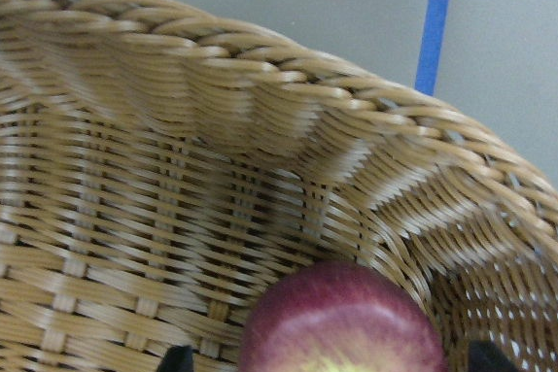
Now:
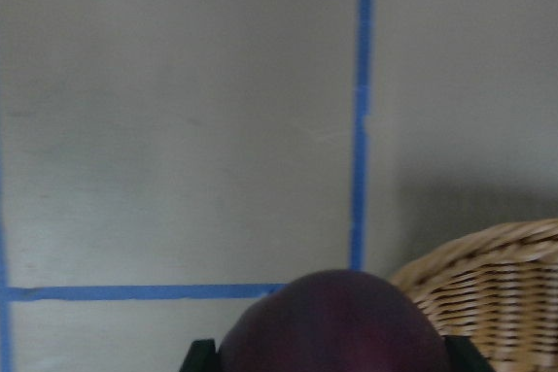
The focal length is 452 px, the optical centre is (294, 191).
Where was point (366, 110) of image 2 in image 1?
out of view
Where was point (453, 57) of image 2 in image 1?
out of view
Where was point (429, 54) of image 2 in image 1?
out of view
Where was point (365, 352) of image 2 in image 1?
out of view
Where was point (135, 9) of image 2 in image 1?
out of view
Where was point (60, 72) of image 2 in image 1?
out of view
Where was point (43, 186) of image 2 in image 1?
out of view
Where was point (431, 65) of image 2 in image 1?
out of view
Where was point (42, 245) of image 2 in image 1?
out of view
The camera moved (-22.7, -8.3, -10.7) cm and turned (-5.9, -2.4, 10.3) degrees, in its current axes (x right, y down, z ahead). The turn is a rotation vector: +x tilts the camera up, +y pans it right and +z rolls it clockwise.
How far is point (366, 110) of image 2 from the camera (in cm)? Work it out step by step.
In image 1: out of view, so can't triangulate
Depth: about 29.5 cm
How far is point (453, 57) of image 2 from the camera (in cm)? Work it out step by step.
In image 1: out of view, so can't triangulate
Depth: about 29.3 cm
